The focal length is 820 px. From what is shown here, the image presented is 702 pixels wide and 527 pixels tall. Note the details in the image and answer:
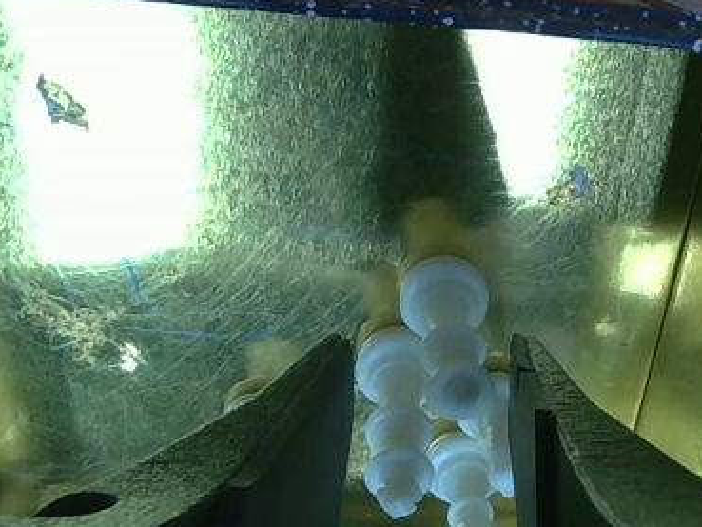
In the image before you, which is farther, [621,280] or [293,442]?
[621,280]

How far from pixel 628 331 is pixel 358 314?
0.063 metres

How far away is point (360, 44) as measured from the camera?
156mm

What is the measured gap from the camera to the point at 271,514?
8.6 cm

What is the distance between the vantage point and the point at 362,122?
16.3cm

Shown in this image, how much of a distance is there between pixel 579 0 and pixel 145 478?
8.6 cm

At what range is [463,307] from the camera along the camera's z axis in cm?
17.1

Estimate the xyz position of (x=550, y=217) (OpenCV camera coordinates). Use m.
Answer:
(0.043, -0.010, 0.172)

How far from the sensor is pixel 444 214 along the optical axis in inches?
6.77

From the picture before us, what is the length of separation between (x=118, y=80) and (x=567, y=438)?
0.366ft

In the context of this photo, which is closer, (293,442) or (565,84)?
(293,442)

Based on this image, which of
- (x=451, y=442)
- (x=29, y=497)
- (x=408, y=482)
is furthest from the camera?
(x=29, y=497)

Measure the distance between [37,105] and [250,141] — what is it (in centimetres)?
4.0

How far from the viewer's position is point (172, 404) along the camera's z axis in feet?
0.644

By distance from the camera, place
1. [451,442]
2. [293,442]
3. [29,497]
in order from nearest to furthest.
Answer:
[293,442] → [451,442] → [29,497]

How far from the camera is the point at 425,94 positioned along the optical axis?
16.0cm

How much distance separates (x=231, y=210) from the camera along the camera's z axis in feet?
0.568

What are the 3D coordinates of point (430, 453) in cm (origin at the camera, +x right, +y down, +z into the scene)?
(1.8, 4.1, 17.8)

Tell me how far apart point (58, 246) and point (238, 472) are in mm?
107

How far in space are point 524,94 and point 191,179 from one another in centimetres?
6.9

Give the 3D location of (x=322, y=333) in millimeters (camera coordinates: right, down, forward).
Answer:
(-6, 16, 187)

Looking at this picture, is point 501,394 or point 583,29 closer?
point 583,29

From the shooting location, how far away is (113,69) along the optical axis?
160 mm
